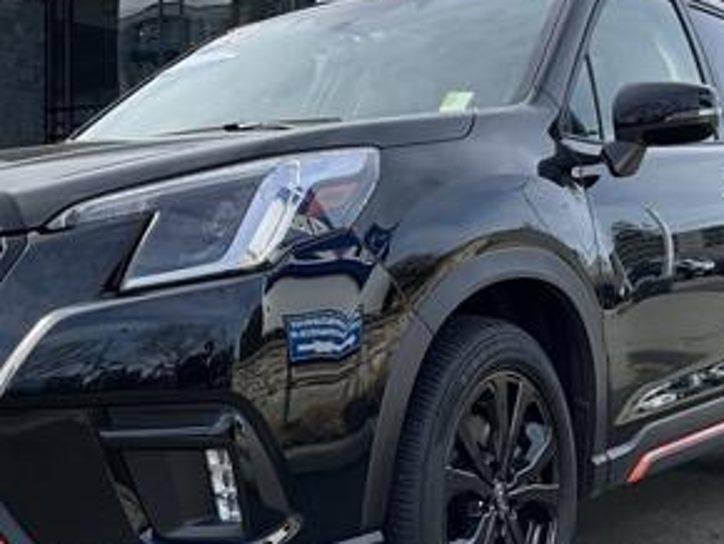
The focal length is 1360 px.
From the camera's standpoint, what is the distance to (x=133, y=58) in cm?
2473

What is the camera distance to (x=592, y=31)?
160 inches

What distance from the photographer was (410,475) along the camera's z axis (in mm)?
2956

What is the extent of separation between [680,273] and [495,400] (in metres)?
1.08

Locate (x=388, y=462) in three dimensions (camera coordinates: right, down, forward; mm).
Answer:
(55, 408, 2898)

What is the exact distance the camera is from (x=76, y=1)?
25.4 meters

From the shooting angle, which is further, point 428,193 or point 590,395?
point 590,395

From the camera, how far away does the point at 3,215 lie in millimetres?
2704

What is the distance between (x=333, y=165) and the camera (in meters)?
2.92

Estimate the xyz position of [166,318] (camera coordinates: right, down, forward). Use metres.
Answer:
(-0.38, 0.09, 2.63)

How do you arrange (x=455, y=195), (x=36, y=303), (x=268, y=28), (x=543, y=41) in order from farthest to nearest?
(x=268, y=28) → (x=543, y=41) → (x=455, y=195) → (x=36, y=303)

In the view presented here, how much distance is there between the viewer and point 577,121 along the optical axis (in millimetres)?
3836

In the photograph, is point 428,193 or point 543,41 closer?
point 428,193

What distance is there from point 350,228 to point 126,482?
707 mm

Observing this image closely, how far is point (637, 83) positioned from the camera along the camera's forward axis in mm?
3885

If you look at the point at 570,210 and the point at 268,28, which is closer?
the point at 570,210

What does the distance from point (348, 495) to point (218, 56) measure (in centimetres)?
218

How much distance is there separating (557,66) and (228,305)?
155 cm

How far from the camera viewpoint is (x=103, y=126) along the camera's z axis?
4375 mm

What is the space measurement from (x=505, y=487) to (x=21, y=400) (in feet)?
4.16

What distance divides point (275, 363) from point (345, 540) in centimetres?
41

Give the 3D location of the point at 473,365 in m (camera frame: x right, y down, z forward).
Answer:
(0.25, 0.22, 3.13)

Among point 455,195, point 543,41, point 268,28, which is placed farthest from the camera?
point 268,28
